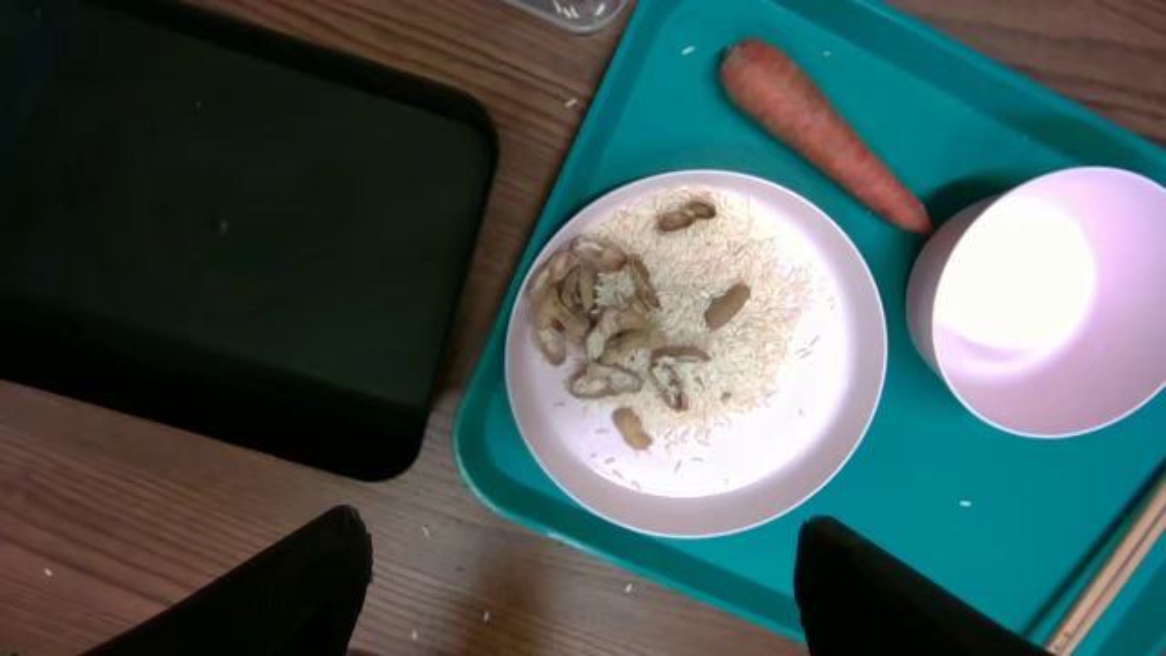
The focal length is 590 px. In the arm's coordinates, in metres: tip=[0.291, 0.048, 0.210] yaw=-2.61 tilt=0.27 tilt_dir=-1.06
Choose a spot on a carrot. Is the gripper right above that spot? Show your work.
Carrot: at (775, 92)
Going straight down, the gripper lands at: (580, 324)
Error right in the image ≈ 0.083 m
Error up in the image ≈ 0.106 m
Image right, in the arm's axes = (cos(yaw), sin(yaw)) = (cos(-2.61), sin(-2.61)) = (-0.862, -0.507)
Image up, in the arm's axes = (-sin(yaw), cos(yaw)) = (0.507, -0.862)
Move = error right · image right + error up · image up = 0.083 · (-0.862, -0.507) + 0.106 · (0.507, -0.862) = (-0.018, -0.133) m
Target = tip + move = (0.291, 0.048) + (-0.018, -0.133) = (0.273, -0.085) m
Distance to move = √((-0.018)² + (-0.133)²) = 0.134 m
Lined up (within 0.02 m)? 0.134 ≥ 0.02, so no
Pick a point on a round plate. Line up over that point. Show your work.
Round plate: at (698, 491)
Going straight down, the gripper lands at: (580, 324)
Error right in the image ≈ 0.064 m
Error up in the image ≈ -0.094 m
Image right, in the arm's axes = (cos(yaw), sin(yaw)) = (cos(-2.61), sin(-2.61)) = (-0.862, -0.507)
Image up, in the arm's axes = (-sin(yaw), cos(yaw)) = (0.507, -0.862)
Move = error right · image right + error up · image up = 0.064 · (-0.862, -0.507) + (-0.094) · (0.507, -0.862) = (-0.103, 0.049) m
Target = tip + move = (0.291, 0.048) + (-0.103, 0.049) = (0.188, 0.097) m
Distance to move = √((-0.103)² + 0.049²) = 0.114 m
Lined up already (within 0.02 m)? 0.114 ≥ 0.02, so no
